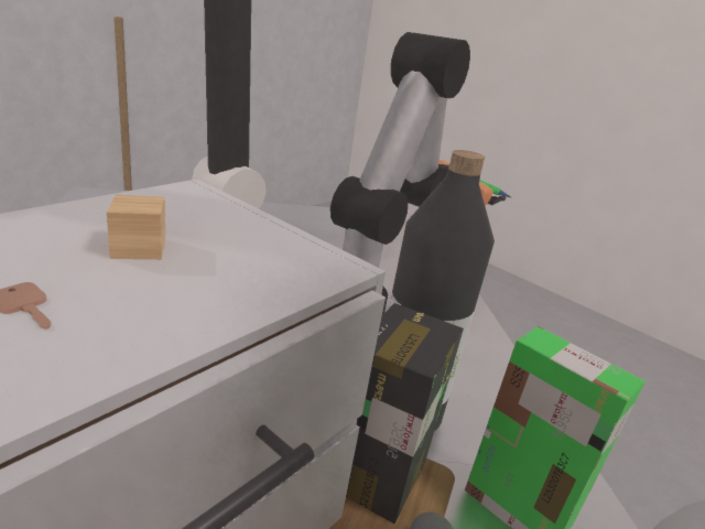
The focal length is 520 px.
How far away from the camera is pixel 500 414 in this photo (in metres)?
0.479

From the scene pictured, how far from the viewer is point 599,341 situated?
2.531 metres

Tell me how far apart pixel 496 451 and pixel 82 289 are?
387 mm

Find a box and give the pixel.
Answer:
(550,432)

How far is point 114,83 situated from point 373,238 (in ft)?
6.891

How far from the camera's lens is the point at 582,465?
43.4cm

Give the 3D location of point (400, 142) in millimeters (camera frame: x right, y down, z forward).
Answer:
(64, -167, 714)

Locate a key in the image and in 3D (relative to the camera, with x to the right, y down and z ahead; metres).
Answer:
[21,301], at (-0.183, 0.020, 0.273)

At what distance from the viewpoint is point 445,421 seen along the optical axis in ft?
2.028

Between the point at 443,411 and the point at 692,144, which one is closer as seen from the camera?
the point at 443,411

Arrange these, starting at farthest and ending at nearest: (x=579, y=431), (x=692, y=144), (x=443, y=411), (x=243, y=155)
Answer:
(x=692, y=144) → (x=243, y=155) → (x=443, y=411) → (x=579, y=431)

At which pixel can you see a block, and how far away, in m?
(137,227), 0.329 m

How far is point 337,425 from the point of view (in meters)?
0.387

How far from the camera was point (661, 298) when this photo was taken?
2.572 m

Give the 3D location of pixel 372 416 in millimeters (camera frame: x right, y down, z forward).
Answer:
(17, 130, 447)

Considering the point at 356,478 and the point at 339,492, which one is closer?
the point at 339,492

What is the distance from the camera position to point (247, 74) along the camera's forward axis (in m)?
0.655

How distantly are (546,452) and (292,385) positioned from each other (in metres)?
0.260

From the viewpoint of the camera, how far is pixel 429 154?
2.706ft

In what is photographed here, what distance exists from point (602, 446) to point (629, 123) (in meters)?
2.462
